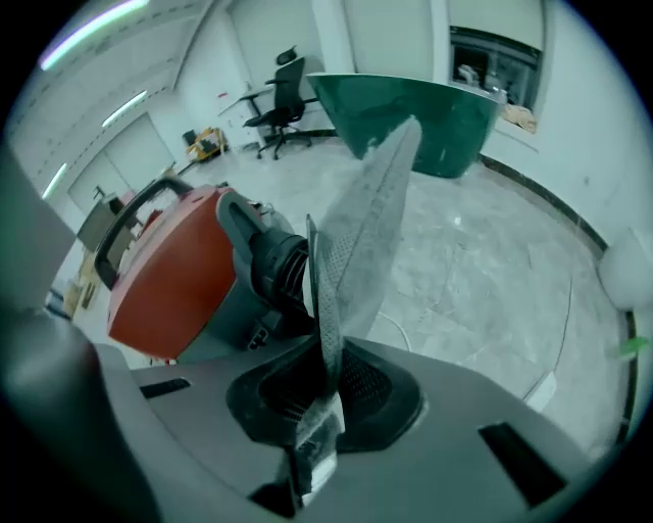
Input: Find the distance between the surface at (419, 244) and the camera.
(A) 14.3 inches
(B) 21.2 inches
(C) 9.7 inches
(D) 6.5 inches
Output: (B) 21.2 inches
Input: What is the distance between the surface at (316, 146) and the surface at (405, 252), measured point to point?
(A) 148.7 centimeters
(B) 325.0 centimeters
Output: (A) 148.7 centimeters
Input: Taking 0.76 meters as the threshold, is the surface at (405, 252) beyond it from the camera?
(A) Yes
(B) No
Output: (B) No
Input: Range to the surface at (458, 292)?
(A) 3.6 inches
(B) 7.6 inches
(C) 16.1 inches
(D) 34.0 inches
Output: (C) 16.1 inches
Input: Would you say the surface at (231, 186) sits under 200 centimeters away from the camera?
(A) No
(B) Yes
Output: (B) Yes
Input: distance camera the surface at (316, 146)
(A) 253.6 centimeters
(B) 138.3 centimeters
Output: (B) 138.3 centimeters
